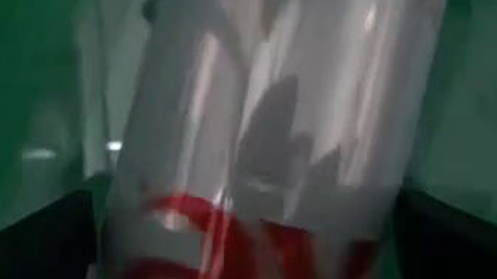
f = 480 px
which direction should the robot hand go, and how much, to face the can @ (x=270, y=135) straight on
Answer in cm. 0.4 to the right; 2.2 up
Quick one: depth of the can @ (x=270, y=135)? Answer in cm. 8.9
